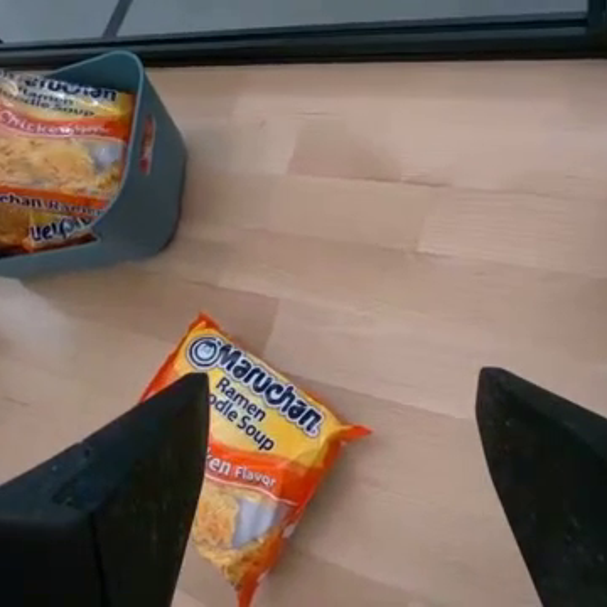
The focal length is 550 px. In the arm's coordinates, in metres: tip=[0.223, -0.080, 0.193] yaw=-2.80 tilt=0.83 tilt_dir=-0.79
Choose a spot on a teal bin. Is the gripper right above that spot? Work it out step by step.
Teal bin: pixel (134, 228)
Going straight down, the gripper lands at: (479, 473)
Offset right in the picture ~ -0.202 m
Offset up in the picture ~ 0.162 m
Picture right, in the arm's axes = (cos(yaw), sin(yaw)) = (cos(-2.80), sin(-2.80)) = (-0.942, -0.335)
Picture up, in the arm's axes = (-sin(yaw), cos(yaw)) = (0.335, -0.942)
Move = offset right * picture right + offset up * picture up = -0.202 * (-0.942, -0.335) + 0.162 * (0.335, -0.942) = (0.245, -0.085) m
Goal = tip + move = (0.223, -0.080) + (0.245, -0.085) = (0.468, -0.165) m
Length of the move = sqrt(0.245**2 + (-0.085)**2) = 0.259 m
Lined up (within 0.02 m)? 0.259 >= 0.02, so no
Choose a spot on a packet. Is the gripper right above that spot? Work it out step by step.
Packet: pixel (277, 440)
Going straight down, the gripper lands at: (479, 473)
Offset right in the picture ~ -0.098 m
Offset up in the picture ~ 0.017 m
Picture right, in the arm's axes = (cos(yaw), sin(yaw)) = (cos(-2.80), sin(-2.80)) = (-0.942, -0.335)
Picture up, in the arm's axes = (-sin(yaw), cos(yaw)) = (0.335, -0.942)
Move = offset right * picture right + offset up * picture up = -0.098 * (-0.942, -0.335) + 0.017 * (0.335, -0.942) = (0.098, 0.017) m
Goal = tip + move = (0.223, -0.080) + (0.098, 0.017) = (0.321, -0.063) m
Length of the move = sqrt(0.098**2 + 0.017**2) = 0.099 m
Lined up (within 0.02 m)? 0.099 >= 0.02, so no
